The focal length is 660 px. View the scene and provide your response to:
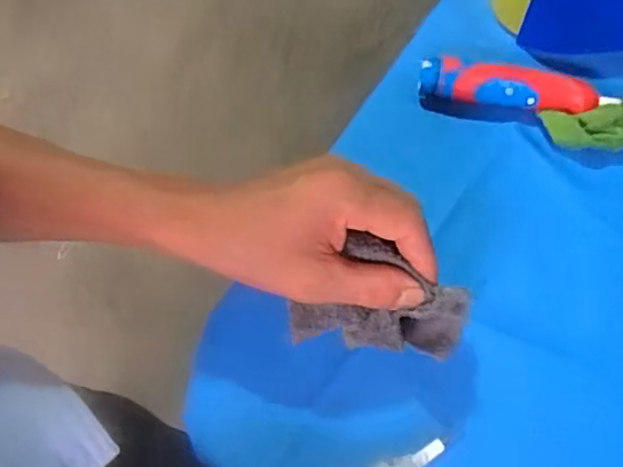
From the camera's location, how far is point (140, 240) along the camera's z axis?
37.5cm

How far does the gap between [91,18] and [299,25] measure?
51.9 centimetres

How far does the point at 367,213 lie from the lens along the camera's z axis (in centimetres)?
35.0

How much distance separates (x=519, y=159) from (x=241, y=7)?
136.9 cm

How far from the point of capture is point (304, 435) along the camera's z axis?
38.7cm

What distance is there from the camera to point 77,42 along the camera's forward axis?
149.6cm

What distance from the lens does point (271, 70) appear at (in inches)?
58.81

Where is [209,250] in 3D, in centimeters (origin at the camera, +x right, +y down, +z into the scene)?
(-5.6, 0.9, 35.8)

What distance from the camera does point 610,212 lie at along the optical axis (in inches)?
18.78

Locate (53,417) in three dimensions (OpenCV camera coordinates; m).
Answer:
(-0.161, 0.115, 0.400)

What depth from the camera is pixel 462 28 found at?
565mm

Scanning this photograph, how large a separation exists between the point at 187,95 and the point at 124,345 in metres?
0.722

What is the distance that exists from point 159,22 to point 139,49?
3.02 inches

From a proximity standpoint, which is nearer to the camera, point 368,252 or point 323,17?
point 368,252

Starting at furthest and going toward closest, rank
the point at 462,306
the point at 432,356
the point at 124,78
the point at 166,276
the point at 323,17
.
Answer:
the point at 323,17 > the point at 124,78 > the point at 166,276 > the point at 432,356 > the point at 462,306

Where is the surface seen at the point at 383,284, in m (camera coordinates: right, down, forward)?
(0.039, 0.028, 0.363)

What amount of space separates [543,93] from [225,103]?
108.6 cm

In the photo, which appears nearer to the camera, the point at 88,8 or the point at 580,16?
the point at 580,16

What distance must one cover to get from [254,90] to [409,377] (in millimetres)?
1187

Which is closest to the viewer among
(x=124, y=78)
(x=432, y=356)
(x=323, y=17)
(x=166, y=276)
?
(x=432, y=356)

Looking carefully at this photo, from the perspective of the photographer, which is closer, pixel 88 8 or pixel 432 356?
pixel 432 356

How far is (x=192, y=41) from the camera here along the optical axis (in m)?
1.476

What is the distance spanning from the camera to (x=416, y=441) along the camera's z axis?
1.269ft
